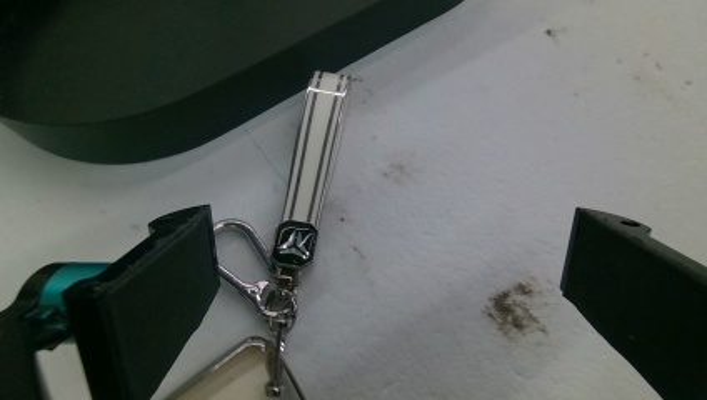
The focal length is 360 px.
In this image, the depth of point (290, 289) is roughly 139 mm.
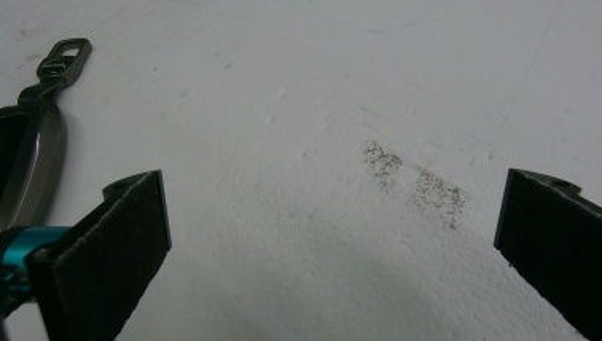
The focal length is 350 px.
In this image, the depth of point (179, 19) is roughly 235 mm.
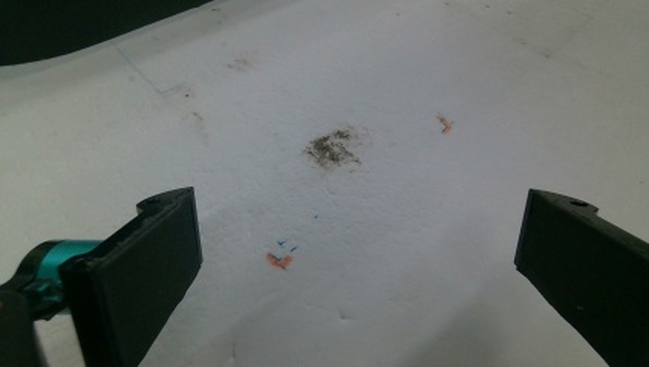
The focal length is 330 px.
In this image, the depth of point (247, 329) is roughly 108 mm.
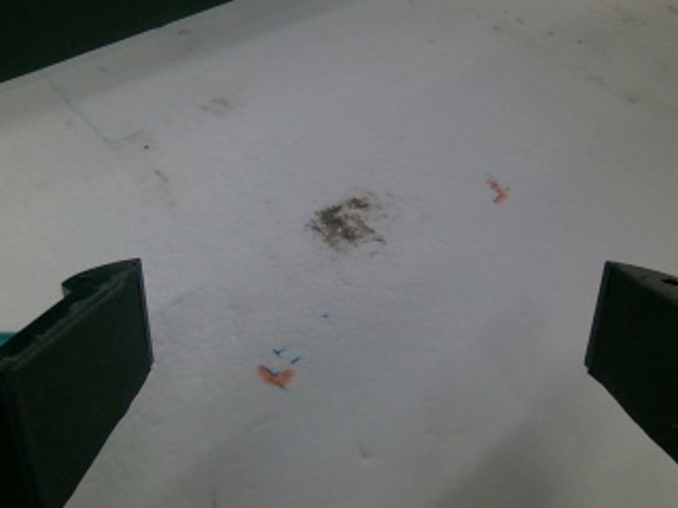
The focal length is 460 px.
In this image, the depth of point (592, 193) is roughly 170 mm.
